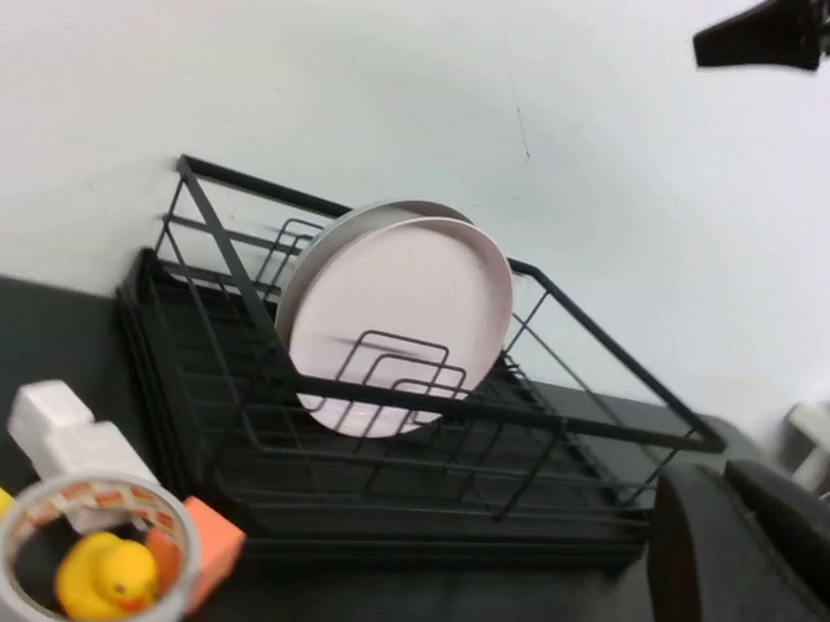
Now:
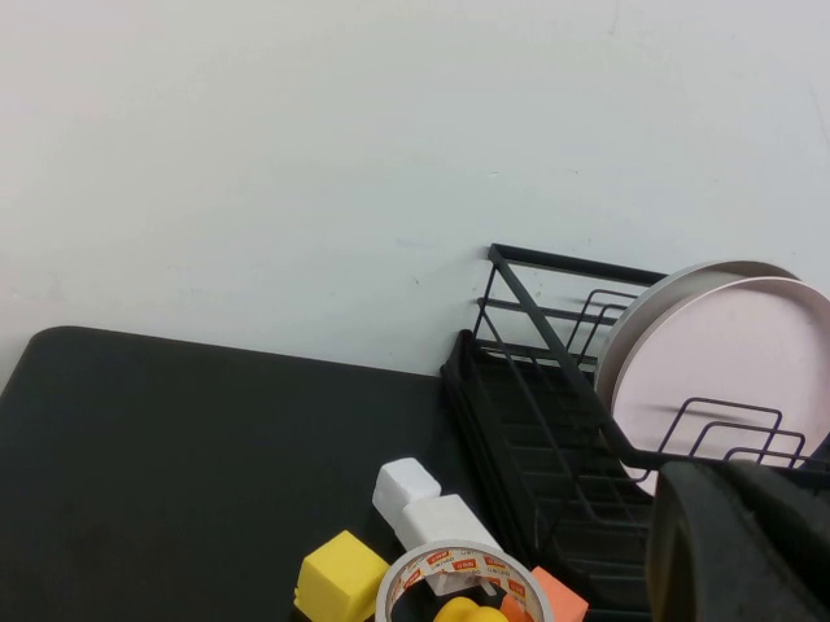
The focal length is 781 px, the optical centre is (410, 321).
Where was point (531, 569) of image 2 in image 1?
[183, 500]
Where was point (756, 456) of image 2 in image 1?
[424, 388]
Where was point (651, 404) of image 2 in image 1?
[330, 335]
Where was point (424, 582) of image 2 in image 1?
[64, 518]
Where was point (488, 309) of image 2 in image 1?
[172, 226]
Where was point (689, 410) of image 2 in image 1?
[365, 342]
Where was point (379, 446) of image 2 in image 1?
[23, 368]
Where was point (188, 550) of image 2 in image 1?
out of view
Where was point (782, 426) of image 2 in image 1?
[448, 362]
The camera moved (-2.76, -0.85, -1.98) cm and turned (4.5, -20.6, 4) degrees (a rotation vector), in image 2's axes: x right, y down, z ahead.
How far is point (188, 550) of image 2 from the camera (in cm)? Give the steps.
Same point in image 1: out of view, so can't triangulate
Depth ~ 46.7 cm
